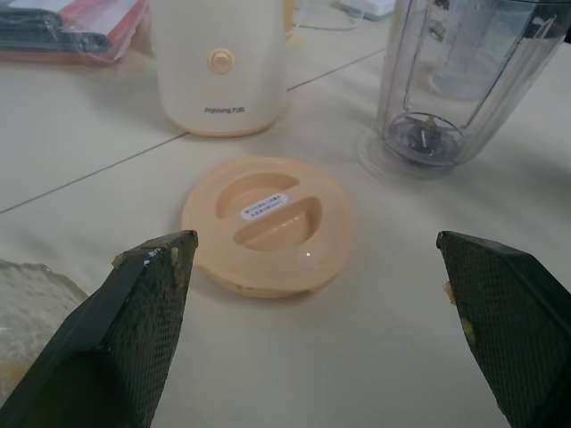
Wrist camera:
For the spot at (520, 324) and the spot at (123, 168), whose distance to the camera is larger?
The spot at (123, 168)
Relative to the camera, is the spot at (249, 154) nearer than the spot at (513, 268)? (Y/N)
N
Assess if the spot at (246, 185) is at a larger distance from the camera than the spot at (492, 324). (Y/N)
Y
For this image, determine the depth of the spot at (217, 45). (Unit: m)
0.309 m
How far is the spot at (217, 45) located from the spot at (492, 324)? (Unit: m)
0.309 m
